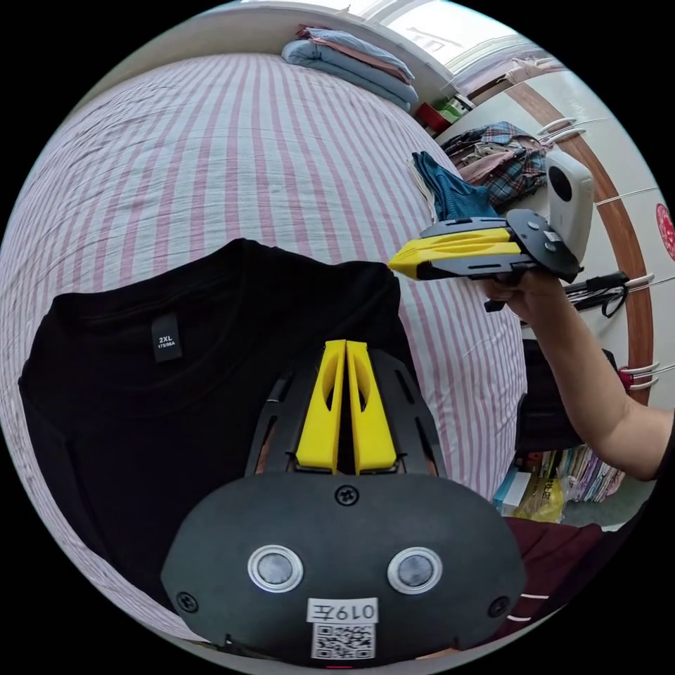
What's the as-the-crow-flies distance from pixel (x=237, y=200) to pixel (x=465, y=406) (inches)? 20.0 in
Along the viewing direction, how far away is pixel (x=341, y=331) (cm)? 21.9 cm
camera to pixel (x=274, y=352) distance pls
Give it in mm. 186 mm
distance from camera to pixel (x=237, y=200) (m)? 0.185 m
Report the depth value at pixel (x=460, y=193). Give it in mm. 402 mm
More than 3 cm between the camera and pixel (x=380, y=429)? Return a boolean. true
